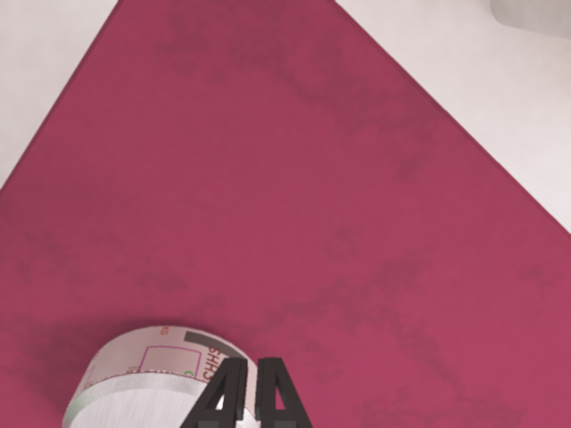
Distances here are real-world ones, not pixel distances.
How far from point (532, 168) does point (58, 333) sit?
3.054 ft

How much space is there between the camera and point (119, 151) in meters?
0.164

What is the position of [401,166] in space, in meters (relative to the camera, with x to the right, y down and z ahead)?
(0.042, -0.018, 0.167)

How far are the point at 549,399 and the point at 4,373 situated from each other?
0.264 meters

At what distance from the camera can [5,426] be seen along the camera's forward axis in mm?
234

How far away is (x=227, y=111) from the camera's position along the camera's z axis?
0.158m

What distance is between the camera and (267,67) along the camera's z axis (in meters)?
0.151

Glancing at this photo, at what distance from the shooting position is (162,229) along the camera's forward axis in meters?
0.180

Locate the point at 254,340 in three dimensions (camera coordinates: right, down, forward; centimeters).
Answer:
(-1.4, 5.7, 20.6)

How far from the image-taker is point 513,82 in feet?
2.717

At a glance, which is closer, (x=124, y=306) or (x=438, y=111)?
(x=438, y=111)

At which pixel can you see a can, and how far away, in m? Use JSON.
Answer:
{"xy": [153, 379], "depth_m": 0.172}

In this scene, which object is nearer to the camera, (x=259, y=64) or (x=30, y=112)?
(x=259, y=64)

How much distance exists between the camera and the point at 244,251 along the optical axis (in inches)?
7.25

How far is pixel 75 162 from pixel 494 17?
811 millimetres

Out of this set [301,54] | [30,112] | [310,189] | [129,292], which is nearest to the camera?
[301,54]

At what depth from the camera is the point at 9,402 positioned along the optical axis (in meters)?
0.226

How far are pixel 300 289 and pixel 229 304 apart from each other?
32 mm
